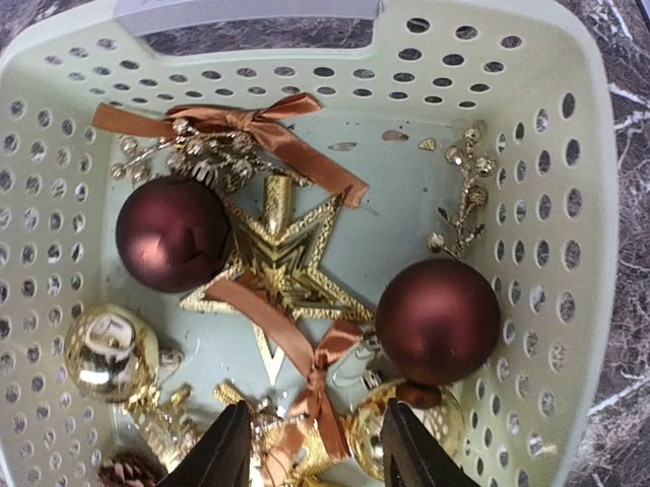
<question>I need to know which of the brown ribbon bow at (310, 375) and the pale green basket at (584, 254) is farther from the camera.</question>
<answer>The brown ribbon bow.</answer>
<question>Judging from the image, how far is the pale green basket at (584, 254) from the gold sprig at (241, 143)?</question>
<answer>5.5 inches.</answer>
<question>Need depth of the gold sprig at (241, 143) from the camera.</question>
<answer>6.0 inches.</answer>
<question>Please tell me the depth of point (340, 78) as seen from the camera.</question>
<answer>4.7 inches.</answer>
